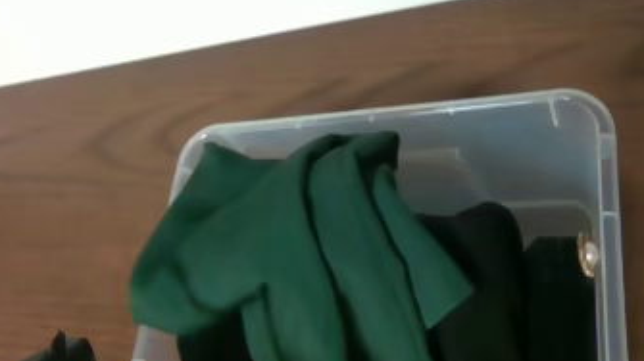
Q: How far is the point at column 39, row 254 from where the picture was taken? Report lengths in millimeters. Spell it out.
A: Six hundred fifty-five millimetres
Q: how far away is the point at column 58, row 0 from the camera in this shot
Report lengths in millimeters. Spell it out.
A: Six hundred twenty-six millimetres
Q: The point at column 498, row 148 is it farther from camera than the point at column 345, row 16? Write 1 for yes and 0 for no.
A: 0
Q: What's the camera's distance to the point at column 410, row 344? Report lengths in millimeters. Spell it out.
A: Two hundred ninety-nine millimetres
Q: Estimate how far the point at column 410, row 344 lies from the point at column 414, row 273 in the physical scene. Report lengths in millimeters. Spell it out.
A: Thirty-four millimetres
Q: Do you think the point at column 414, row 273 or the point at column 512, row 135 is closer to the camera?
A: The point at column 414, row 273
Q: The point at column 345, row 16 from the point at column 58, row 0, distance? Report lengths in millimeters. Spell it out.
A: Two hundred seventy-four millimetres
